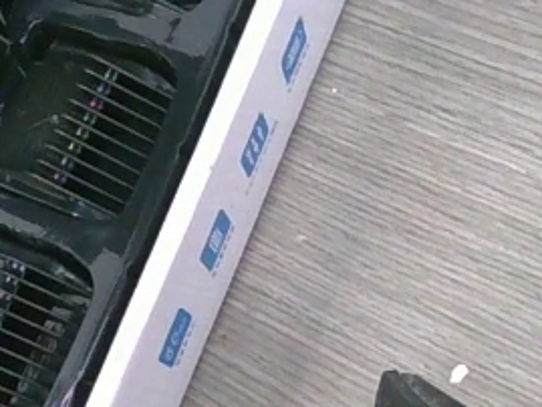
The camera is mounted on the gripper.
Quick one: depth of the surface at [152, 3]? Roughly is fine. Reply in plain English.
The camera depth at the surface at [152, 3] is 25 centimetres.

Estimate depth: the surface at [341, 144]. Roughly is fine. Reply in plain English.
The range from the camera to the surface at [341, 144] is 28 centimetres.

please estimate depth for the surface at [337, 178]
Roughly is fine. Reply in plain English.
The surface at [337, 178] has a depth from the camera of 27 centimetres.

For this image, is the camera closer to the surface at [281, 196] or not, when compared with the surface at [79, 228]?
no

Tell me the distance from the viewpoint to the surface at [399, 285]. Roughly is fine. Reply in plain English.
The surface at [399, 285] sits 26 centimetres from the camera.

what is distance between the surface at [152, 3] and the surface at [79, 228]
Roughly is fine. Reply in plain English.
The real-world distance between the surface at [152, 3] and the surface at [79, 228] is approximately 7 centimetres.

In the actual world, the surface at [337, 178] is how far from the surface at [281, 196]? Roughly is fine. Reply in plain English.
The direct distance between the surface at [337, 178] and the surface at [281, 196] works out to 2 centimetres.

